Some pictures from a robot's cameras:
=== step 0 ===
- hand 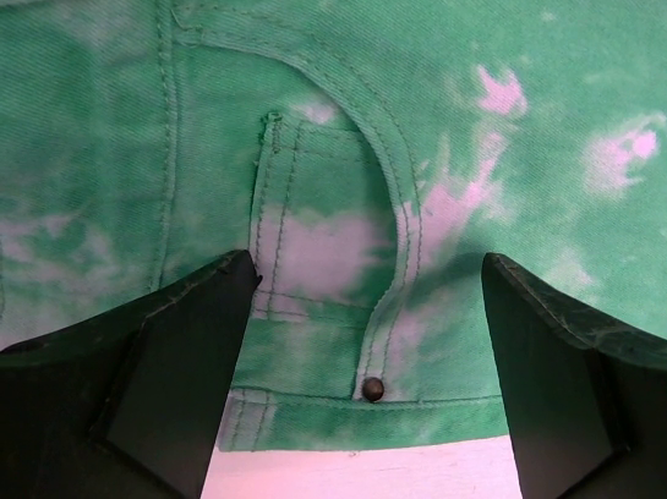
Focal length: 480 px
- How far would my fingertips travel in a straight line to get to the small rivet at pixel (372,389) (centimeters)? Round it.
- About 5 cm.
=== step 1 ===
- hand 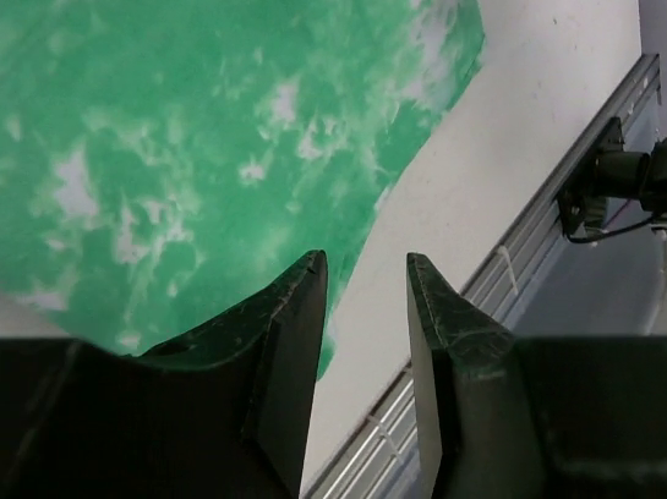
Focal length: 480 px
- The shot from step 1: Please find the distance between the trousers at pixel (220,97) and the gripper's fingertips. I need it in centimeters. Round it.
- About 12 cm.
